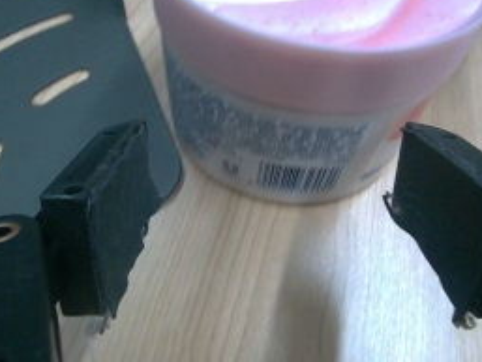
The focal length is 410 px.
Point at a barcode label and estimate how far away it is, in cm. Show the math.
Position in the image: (287, 179)
Opposite edges: (257, 175), (336, 181)
Apparent size = √((336 − 257)² + (181 − 175)²) = 79 px
Physical size ≈ 2.5 cm
Distance = focal length × physical size ÷ apparent size = 410 × 2.5 ÷ 79 = 13.0 cm
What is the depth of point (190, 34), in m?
0.097
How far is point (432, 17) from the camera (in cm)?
9.2
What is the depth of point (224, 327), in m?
0.114
